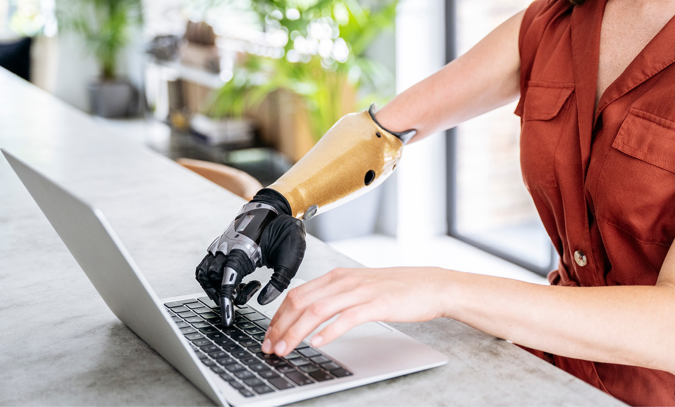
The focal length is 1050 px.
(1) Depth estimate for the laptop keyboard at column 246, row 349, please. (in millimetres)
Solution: 981 mm
